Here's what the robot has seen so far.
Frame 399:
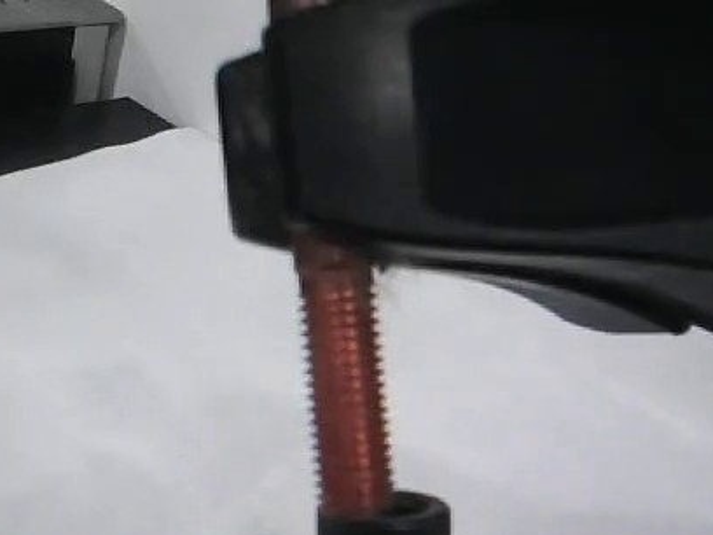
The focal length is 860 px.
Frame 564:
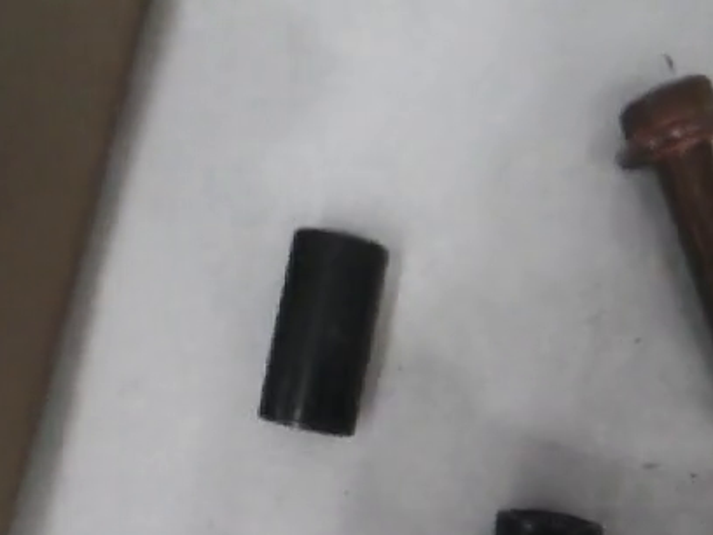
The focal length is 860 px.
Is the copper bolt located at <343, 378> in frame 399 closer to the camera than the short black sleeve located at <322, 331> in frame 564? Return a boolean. True
